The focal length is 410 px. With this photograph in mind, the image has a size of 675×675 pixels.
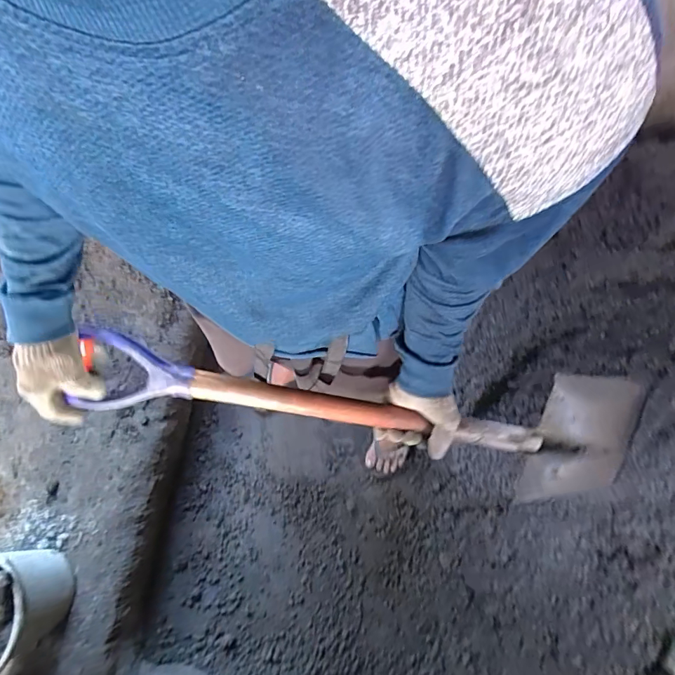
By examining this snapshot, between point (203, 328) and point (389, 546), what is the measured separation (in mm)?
858

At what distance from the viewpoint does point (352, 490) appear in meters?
1.218

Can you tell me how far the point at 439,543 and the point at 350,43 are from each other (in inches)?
49.52

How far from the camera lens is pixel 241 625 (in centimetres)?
112.8

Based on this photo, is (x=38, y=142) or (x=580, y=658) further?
(x=580, y=658)

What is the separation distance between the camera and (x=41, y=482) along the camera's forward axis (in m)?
1.050

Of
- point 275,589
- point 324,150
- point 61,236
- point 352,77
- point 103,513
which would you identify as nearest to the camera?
point 352,77

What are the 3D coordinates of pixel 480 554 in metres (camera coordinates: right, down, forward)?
(0.381, 0.579, 1.100)

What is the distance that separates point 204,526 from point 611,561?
1.038 metres

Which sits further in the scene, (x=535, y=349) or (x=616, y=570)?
(x=535, y=349)

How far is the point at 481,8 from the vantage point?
13.6 centimetres

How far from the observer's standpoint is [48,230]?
0.458 m

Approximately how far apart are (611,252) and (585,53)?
1052 mm

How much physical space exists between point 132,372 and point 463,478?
945 millimetres

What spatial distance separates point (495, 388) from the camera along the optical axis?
113.7cm

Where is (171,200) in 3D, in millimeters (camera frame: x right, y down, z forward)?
(-91, -75, 226)

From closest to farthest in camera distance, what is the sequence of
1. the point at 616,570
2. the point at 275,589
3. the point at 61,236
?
the point at 61,236 < the point at 616,570 < the point at 275,589

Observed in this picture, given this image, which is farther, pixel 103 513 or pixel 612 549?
pixel 103 513

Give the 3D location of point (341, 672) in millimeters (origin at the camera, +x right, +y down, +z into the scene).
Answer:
(10, 886, 1091)

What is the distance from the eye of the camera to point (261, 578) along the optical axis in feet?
3.814

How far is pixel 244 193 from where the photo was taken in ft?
0.668

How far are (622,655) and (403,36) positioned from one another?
4.124 ft

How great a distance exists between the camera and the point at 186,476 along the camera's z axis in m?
1.221
